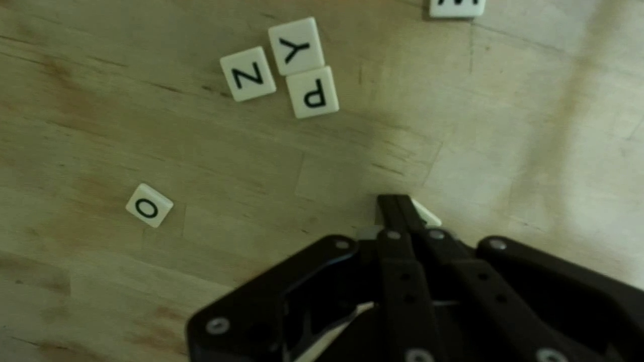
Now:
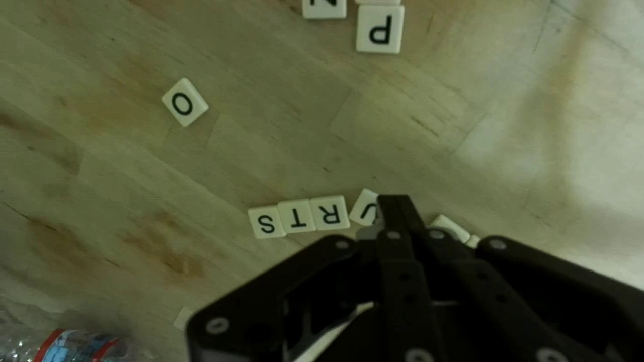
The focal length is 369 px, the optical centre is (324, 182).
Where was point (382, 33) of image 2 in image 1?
[316, 96]
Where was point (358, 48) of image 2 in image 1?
[297, 115]
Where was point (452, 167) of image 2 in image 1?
[426, 199]
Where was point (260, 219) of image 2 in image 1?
hidden
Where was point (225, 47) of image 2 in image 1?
[170, 145]
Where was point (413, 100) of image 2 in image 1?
[368, 148]
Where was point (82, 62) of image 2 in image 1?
[40, 193]
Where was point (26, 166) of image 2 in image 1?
[20, 298]
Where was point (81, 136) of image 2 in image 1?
[62, 259]
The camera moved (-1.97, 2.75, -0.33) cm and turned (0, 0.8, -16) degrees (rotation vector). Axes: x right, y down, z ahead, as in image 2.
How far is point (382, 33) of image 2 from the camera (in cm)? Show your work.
In image 1: (316, 96)
Lens distortion: small
Corrected for the turn = (316, 96) rotated by (0, -0.8, 16) degrees = (335, 96)
Disparity in y = 96 - 33 = 63 px
Pixels from centre = 96 - 182 = -86 px
Depth = (focal length · move down - pixels from centre · move ahead) / disparity = (369 · 2.75 - (-86) · (-0.33)) / 63 = (1014.75 - 28.38) / 63 = 986.37 / 63 = 15.7 cm
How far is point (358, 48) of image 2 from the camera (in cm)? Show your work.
In image 1: (297, 115)
Lens distortion: small
Corrected for the turn = (297, 115) rotated by (0, -0.8, 16) degrees = (311, 109)
Disparity in y = 109 - 48 = 61 px
Pixels from centre = 109 - 182 = -73 px
Depth = (focal length · move down - pixels from centre · move ahead) / disparity = (369 · 2.75 - (-73) · (-0.33)) / 61 = (1014.75 - 24.09) / 61 = 990.66 / 61 = 16.2 cm
